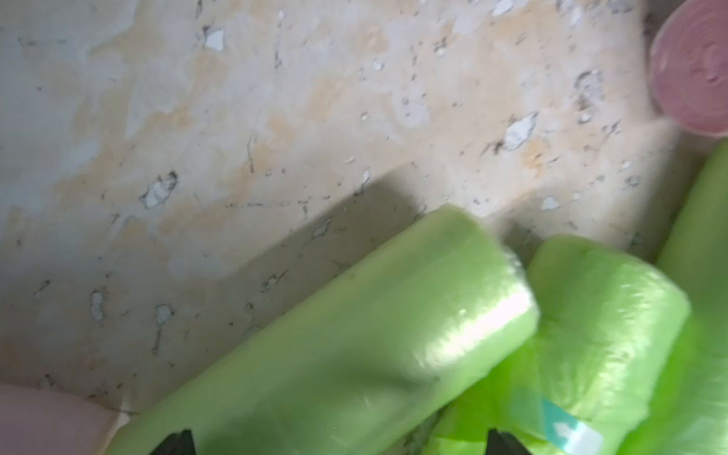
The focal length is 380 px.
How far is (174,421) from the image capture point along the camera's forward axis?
4.19 inches

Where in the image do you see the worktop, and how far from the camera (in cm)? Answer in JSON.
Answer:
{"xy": [232, 73], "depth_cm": 13.3}

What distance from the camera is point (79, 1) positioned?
4.83 inches

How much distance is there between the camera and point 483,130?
15.1 cm

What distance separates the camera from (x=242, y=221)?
0.135 metres

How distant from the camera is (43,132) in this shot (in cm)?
12.2

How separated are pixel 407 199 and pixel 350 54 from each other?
0.177ft

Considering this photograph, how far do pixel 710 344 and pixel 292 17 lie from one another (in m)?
0.180

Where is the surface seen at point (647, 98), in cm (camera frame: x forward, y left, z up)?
(16.5, -11.7, 5.0)

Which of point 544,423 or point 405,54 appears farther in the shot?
point 405,54

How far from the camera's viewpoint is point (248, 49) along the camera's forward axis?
0.437 ft

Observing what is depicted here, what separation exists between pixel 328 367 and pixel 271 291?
0.046m

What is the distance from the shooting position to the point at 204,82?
13.1cm

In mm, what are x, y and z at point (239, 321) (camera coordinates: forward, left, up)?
(137, 46, -33)

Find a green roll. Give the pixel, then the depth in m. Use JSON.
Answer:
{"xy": [321, 354], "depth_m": 0.104}

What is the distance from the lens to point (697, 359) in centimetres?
13.4

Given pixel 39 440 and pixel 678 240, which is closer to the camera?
pixel 39 440

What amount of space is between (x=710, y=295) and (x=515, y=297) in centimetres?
8.7
